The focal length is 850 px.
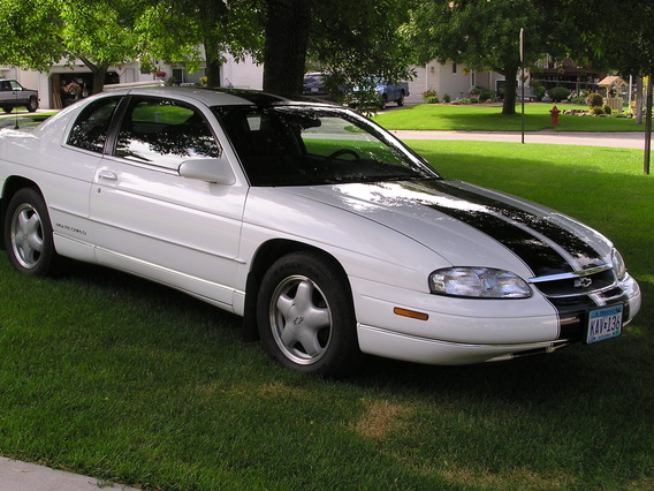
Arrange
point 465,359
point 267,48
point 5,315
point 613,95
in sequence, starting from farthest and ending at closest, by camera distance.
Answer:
point 613,95
point 267,48
point 5,315
point 465,359

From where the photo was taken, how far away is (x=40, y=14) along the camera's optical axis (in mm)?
15879

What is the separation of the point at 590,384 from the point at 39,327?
10.7ft

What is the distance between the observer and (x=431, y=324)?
4054mm

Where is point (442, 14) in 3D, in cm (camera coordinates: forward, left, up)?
(3239, -443, 884)

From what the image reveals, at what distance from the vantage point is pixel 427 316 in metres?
4.06

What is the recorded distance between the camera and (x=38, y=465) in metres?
3.48

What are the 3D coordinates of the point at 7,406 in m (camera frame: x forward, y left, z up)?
(3.99, 1.51, -0.76)

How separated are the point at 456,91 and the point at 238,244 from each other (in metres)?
49.3

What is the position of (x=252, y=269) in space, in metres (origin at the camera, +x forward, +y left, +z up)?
(4.78, 0.42, -0.13)

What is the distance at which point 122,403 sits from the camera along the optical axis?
407 centimetres

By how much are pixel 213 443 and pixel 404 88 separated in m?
43.6

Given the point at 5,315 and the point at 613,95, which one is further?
the point at 613,95

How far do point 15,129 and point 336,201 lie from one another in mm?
3469

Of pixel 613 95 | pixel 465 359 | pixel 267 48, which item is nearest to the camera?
pixel 465 359

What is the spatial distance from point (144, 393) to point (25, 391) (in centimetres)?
58

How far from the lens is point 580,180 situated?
43.3 ft

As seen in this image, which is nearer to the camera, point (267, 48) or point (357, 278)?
point (357, 278)

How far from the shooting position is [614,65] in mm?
8700

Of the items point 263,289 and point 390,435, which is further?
point 263,289

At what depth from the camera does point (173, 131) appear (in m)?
5.50

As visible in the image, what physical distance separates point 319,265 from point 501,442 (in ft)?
4.18

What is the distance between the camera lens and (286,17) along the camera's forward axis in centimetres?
860
